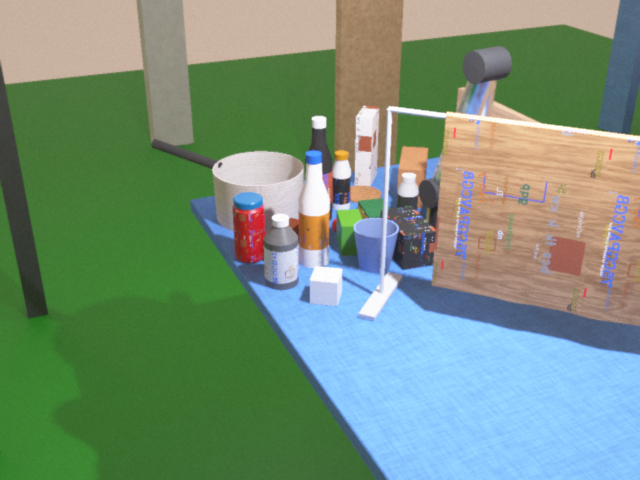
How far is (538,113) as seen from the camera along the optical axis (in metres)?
4.991

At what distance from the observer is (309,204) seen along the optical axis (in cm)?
148.5

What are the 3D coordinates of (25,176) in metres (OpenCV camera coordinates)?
(-1.534, -0.331, 4.062)

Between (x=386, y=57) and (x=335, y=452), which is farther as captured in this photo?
(x=386, y=57)

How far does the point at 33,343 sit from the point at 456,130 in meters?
1.996

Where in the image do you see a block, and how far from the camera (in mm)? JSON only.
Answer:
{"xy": [326, 286], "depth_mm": 1407}

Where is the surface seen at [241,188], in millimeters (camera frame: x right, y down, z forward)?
(-164, -108, 1630)

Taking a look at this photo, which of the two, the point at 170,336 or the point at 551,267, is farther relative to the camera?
the point at 170,336

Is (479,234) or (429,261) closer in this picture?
(479,234)

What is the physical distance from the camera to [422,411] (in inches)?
45.82

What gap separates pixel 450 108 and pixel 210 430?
331.3 cm

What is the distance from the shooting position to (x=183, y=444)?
2.278m

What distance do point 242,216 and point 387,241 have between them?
0.284 metres

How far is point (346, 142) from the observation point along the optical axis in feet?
9.821

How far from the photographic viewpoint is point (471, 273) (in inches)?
52.55

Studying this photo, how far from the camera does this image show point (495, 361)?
50.18 inches

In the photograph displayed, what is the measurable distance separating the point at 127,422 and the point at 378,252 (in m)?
1.228

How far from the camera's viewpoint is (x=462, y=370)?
1253 millimetres
